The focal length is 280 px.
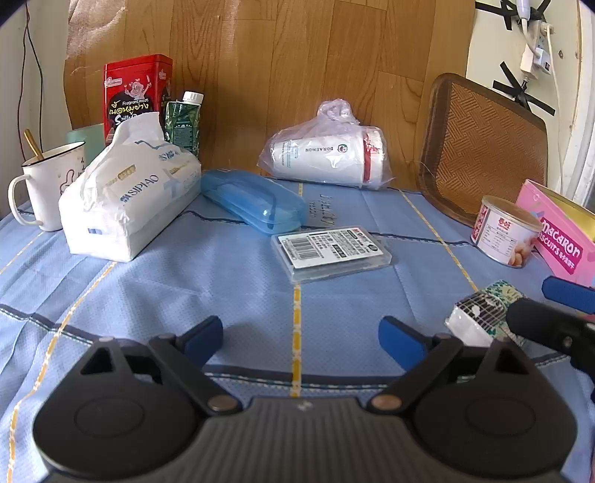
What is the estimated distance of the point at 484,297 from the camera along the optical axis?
0.559 feet

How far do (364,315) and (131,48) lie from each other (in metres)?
0.55

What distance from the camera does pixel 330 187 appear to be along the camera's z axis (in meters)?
0.39

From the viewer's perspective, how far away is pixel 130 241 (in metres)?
0.19

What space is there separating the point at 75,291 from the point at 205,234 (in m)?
0.13

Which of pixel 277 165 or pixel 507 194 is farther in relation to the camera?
pixel 507 194

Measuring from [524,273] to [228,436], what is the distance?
1.104 ft

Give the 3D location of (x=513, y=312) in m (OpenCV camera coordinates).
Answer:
(0.106, 0.029, 0.109)

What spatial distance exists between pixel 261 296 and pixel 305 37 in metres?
0.42

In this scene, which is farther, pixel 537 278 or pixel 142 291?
pixel 537 278

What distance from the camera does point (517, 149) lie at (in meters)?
0.42

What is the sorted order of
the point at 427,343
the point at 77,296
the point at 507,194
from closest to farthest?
the point at 427,343, the point at 77,296, the point at 507,194

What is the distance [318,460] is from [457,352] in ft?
0.22

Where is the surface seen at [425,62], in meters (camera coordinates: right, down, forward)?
(0.219, -0.346, 0.373)

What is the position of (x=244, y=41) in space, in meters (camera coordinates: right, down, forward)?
(-0.098, -0.351, 0.348)

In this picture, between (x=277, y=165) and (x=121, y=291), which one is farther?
(x=277, y=165)

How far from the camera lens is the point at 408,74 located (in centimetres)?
39.0

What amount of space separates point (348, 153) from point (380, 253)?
7.53 inches

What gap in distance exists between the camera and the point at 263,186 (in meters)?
0.28

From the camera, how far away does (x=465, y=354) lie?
0.09 meters

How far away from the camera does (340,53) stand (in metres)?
0.37

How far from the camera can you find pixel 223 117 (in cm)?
42.4

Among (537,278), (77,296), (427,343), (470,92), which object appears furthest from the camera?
(470,92)
